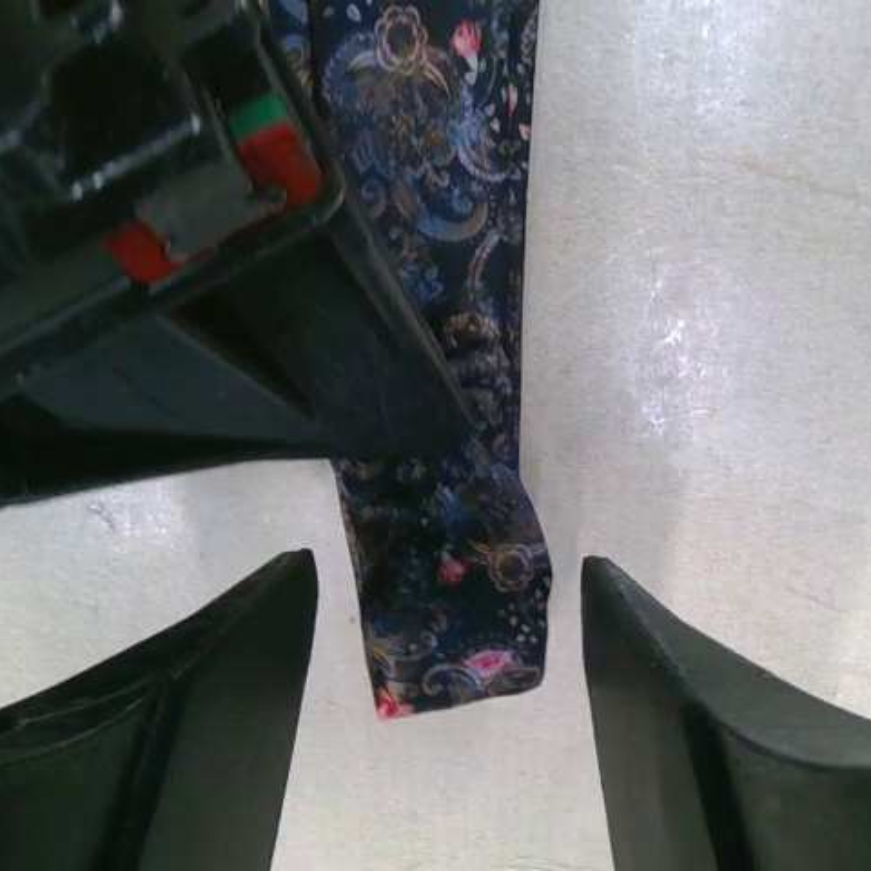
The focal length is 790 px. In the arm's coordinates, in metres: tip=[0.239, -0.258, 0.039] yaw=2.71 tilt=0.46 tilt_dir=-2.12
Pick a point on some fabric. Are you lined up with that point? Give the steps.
Fabric: at (414, 71)
Going straight down, the gripper lands at: (446, 568)
Gap right in the image ≈ -0.005 m
Gap up in the image ≈ 0.087 m
Image right, in the arm's axes = (cos(yaw), sin(yaw)) = (cos(2.71), sin(2.71)) = (-0.908, 0.418)
Image up, in the arm's axes = (-sin(yaw), cos(yaw)) = (-0.418, -0.908)
Move = gap right × image right + gap up × image up = -0.005 × (-0.908, 0.418) + 0.087 × (-0.418, -0.908) = (-0.032, -0.081) m
Goal = tip + move = (0.239, -0.258) + (-0.032, -0.081) = (0.207, -0.339) m
Length of the move = √((-0.032)² + (-0.081)²) = 0.087 m
Lined up (within 0.02 m)? 0.087 ≥ 0.02, so no
